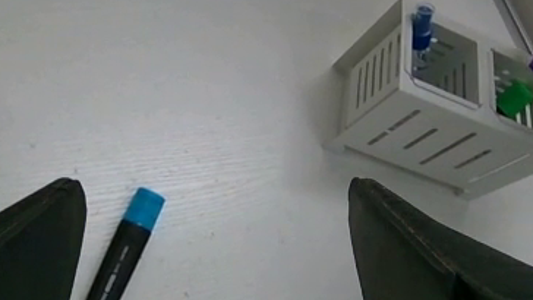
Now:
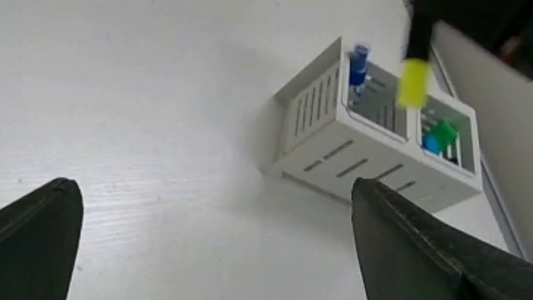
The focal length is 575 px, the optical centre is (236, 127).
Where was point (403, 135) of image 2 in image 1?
[475, 101]
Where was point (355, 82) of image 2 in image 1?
[419, 47]
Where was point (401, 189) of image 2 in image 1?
[476, 158]
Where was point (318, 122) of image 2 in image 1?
[380, 92]
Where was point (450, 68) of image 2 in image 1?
[525, 21]
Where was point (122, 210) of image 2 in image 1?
[179, 194]
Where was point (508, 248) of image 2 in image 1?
out of view
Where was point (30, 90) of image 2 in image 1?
[79, 77]
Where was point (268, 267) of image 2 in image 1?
[334, 246]
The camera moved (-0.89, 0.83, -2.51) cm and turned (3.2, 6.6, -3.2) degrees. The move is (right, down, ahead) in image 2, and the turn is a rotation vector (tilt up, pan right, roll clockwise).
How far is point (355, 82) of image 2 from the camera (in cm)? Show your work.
In image 1: (419, 47)
Lens distortion: small
With the camera's turn undone = (419, 47) rotated by (-3.2, -6.6, 3.2) degrees = (351, 90)
Shift in y = 90 − 82 = 8 px, too small to triangulate
Estimated depth ≈ 56.8 cm
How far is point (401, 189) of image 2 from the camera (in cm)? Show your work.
In image 1: (476, 158)
Lens distortion: small
With the camera's turn undone = (476, 158) rotated by (-3.2, -6.6, 3.2) degrees = (400, 200)
Shift in y = 200 − 189 = 11 px
Pixels from centre = 200 − 127 = 73 px
Depth = (focal length × move down − pixels from centre × move ahead) ÷ shift = (575 × 0.83 − 73 × (-2.51)) ÷ 11 = (477.25 − (-183.23)) ÷ 11 = 660.48 ÷ 11 = 60.0 cm
